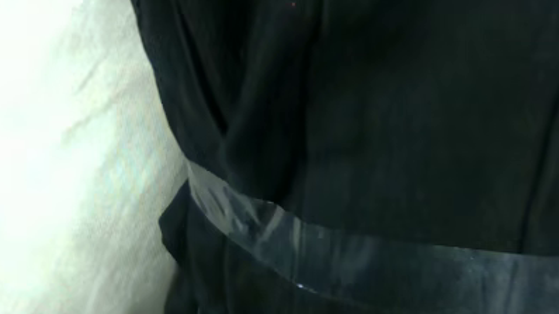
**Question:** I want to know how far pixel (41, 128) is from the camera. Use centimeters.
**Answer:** 12.8 cm

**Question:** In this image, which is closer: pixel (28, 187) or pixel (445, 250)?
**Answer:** Pixel (445, 250)

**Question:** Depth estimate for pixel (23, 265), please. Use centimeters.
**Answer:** 12.1 cm

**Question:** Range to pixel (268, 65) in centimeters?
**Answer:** 10.4 cm

